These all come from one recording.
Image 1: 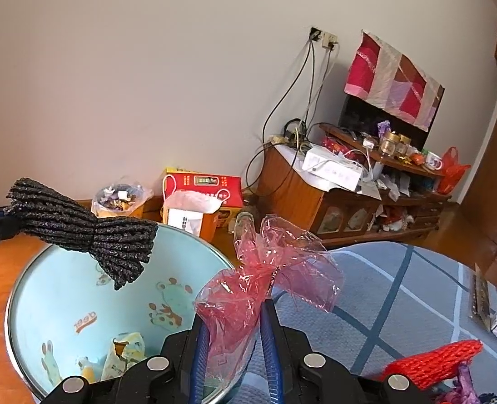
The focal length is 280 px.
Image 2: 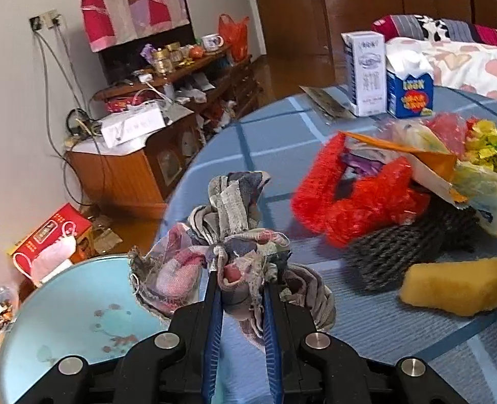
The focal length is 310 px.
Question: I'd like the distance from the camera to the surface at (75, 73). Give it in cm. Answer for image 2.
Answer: I'd estimate 131 centimeters.

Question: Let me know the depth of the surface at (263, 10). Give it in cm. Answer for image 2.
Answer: The surface at (263, 10) sits about 361 centimeters away.

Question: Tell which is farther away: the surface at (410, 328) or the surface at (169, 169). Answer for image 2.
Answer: The farther one is the surface at (169, 169).

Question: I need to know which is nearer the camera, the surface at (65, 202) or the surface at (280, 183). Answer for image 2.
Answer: The surface at (280, 183) is the nearer one.

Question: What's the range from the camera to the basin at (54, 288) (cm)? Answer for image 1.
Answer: Looks like 23 centimeters.

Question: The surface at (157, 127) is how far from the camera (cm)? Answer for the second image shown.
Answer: About 115 centimeters.

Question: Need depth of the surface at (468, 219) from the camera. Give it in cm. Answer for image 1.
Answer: I'd estimate 304 centimeters.

